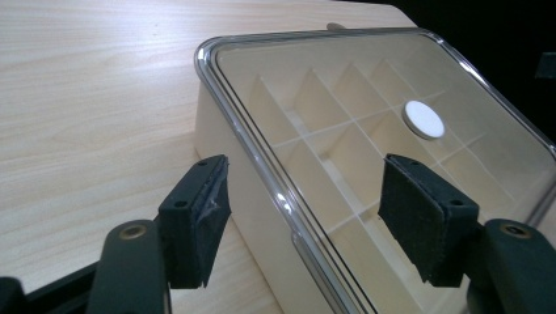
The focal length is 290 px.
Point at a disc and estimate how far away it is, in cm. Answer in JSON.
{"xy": [422, 119], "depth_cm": 21.4}
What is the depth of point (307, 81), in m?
0.26
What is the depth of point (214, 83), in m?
0.16
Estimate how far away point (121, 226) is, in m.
0.07
